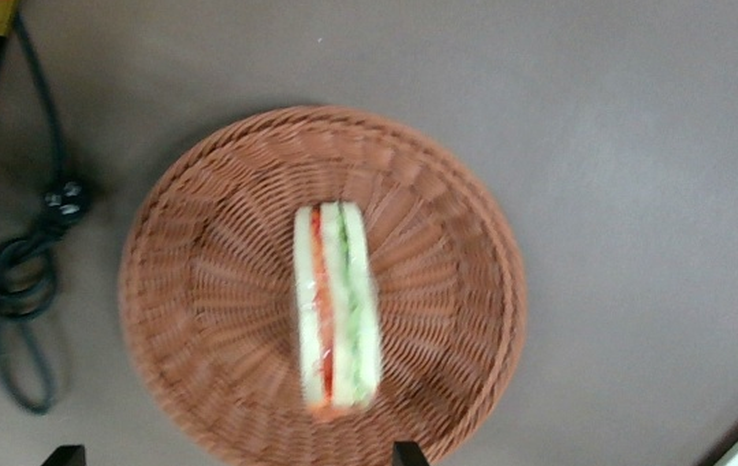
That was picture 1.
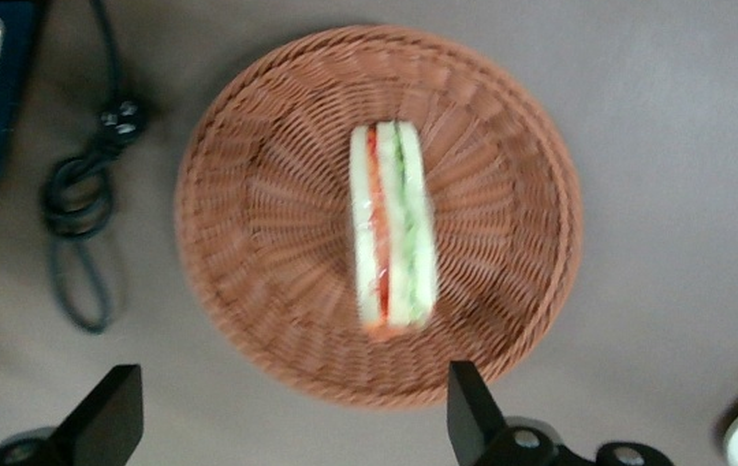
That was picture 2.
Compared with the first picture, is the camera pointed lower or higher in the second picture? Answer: Lower.
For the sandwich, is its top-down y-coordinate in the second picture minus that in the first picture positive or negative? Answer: Negative.
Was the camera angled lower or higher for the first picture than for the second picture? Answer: Higher.
